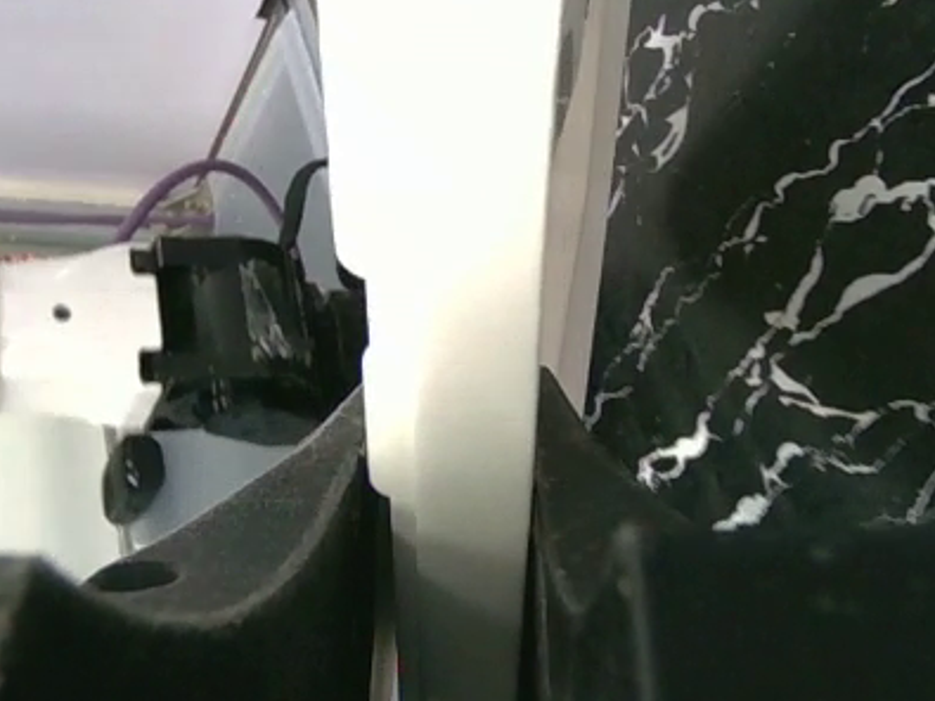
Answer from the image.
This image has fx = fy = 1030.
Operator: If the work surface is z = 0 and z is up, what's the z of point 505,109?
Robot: 24 cm
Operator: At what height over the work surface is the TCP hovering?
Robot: 19 cm
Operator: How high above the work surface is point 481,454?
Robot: 23 cm
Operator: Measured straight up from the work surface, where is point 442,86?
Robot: 24 cm
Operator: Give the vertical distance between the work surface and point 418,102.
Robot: 24 cm
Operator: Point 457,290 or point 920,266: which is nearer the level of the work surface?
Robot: point 920,266
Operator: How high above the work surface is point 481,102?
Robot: 24 cm
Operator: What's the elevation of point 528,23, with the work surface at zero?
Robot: 24 cm
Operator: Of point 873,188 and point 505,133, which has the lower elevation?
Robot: point 873,188
